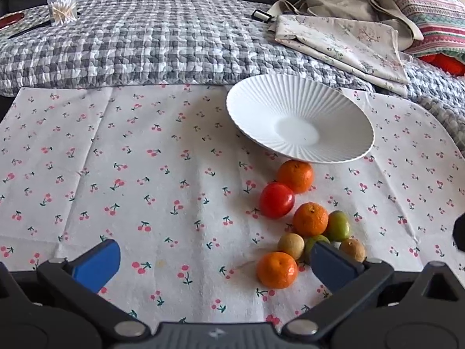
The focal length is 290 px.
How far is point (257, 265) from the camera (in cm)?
25.5
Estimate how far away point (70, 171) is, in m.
0.334
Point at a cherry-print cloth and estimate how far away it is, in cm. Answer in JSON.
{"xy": [152, 169], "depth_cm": 35.0}
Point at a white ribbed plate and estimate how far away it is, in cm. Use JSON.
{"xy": [301, 119], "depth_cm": 43.7}
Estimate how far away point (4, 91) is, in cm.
43.8
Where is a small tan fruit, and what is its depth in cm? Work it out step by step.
Position in the image: (290, 243)
Edges: (280, 237), (303, 251)
Size in the image = √((303 − 280)² + (251 − 237)²) = 27 px
Actual size ≈ 2.5 cm
Depth = focal length × actual size ÷ size in the image = 290 × 2.5 ÷ 27 = 26.9 cm
